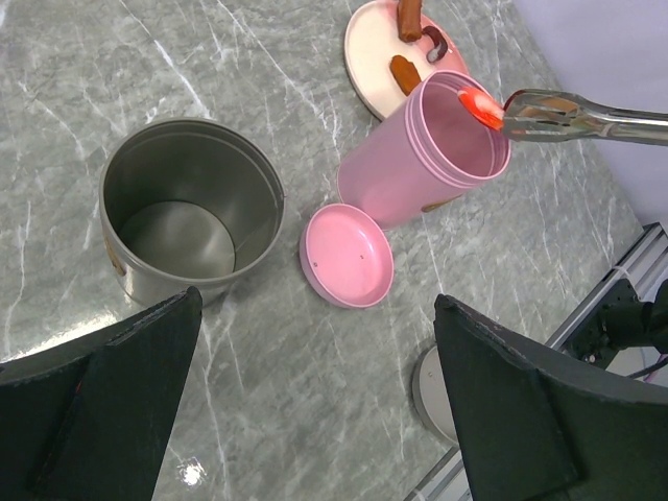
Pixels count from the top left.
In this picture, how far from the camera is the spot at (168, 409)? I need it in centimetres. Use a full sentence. From the viewpoint of this photo, the spot at (168, 409) is 12.2 centimetres away.
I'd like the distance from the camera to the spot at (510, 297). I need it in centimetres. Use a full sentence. Seen from the camera, the spot at (510, 297) lies at a depth of 54.7 centimetres.
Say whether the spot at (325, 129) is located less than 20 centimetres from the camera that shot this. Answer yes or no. No
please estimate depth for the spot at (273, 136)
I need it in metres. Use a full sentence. In camera coordinates, the spot at (273, 136) has a depth of 0.450 metres.
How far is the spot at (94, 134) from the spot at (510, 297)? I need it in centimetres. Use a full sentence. As the crow flies, the spot at (94, 134) to the spot at (510, 297) is 51.8 centimetres.
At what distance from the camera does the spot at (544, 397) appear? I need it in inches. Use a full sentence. The distance from the camera to the spot at (544, 397) is 2.8 inches.
